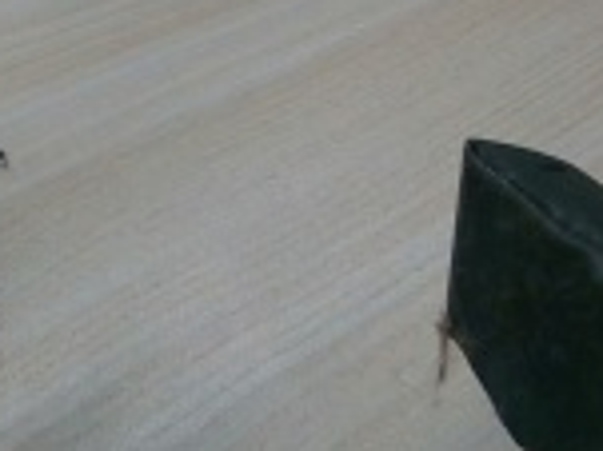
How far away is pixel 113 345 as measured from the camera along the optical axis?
5.31 inches

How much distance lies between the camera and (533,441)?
92 mm

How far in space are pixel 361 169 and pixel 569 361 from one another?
0.089m

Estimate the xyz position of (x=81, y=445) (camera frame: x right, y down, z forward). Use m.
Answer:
(-0.032, 0.032, 0.124)

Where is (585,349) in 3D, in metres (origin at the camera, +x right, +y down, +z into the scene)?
(0.024, 0.011, 0.083)

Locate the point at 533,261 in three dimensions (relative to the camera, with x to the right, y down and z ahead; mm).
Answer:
(22, 3, 89)

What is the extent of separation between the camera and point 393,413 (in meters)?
0.141

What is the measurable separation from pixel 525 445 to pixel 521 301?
14 millimetres

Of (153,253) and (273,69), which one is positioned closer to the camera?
(153,253)

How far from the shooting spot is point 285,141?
170 mm

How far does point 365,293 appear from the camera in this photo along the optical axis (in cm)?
15.3

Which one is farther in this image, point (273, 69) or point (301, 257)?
point (273, 69)

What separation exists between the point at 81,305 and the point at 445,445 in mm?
60

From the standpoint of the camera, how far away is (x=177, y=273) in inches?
5.74

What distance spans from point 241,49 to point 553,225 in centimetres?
10.9

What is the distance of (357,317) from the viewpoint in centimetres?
15.0

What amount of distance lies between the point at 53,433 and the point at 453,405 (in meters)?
0.062

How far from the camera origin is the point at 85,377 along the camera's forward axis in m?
0.131

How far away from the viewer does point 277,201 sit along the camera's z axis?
0.160 m
